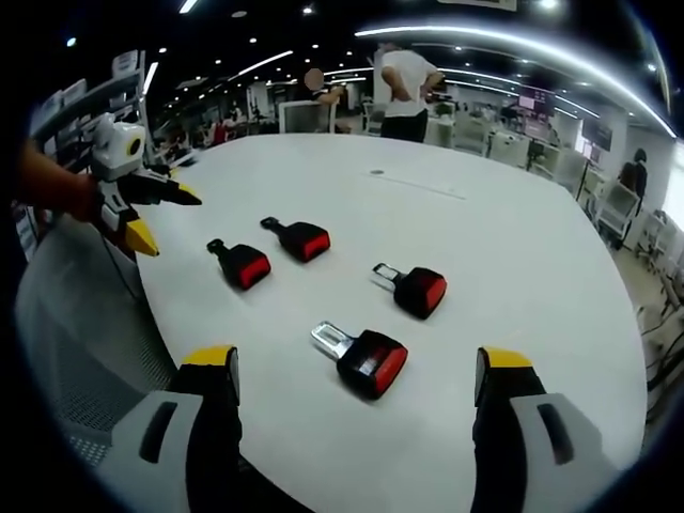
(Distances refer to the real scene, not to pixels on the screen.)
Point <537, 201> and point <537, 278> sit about 16.8in from each other.
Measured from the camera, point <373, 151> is 35.1in away.
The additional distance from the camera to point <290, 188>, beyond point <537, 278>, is 11.7in.
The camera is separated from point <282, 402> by 6.3in.
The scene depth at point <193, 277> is 11.5in.
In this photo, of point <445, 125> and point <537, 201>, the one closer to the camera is point <537, 201>.
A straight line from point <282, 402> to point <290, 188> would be 19.8in long.
